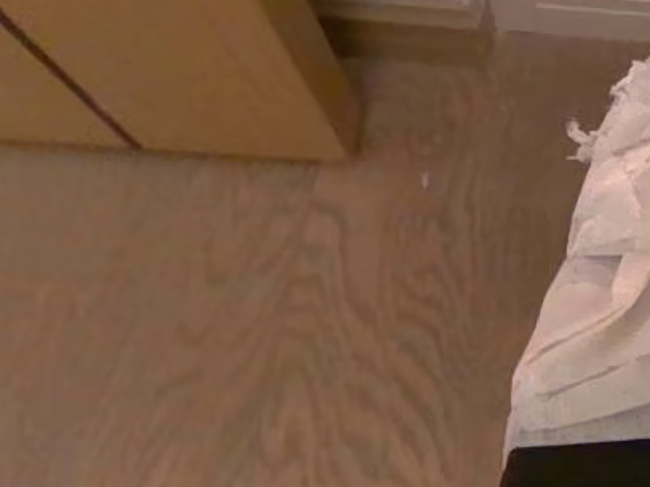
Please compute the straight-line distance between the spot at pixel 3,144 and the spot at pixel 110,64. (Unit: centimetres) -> Roughly 21.6 centimetres.
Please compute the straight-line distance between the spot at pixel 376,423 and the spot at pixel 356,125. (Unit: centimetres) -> Roughly 21.4 centimetres.
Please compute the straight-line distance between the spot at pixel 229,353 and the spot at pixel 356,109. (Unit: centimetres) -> Roughly 19.2 centimetres.
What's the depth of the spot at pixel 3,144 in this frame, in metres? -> Around 0.862 metres.
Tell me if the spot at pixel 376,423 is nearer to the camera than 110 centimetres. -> yes
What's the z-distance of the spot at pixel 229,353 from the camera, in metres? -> Somewhere near 0.769 metres.
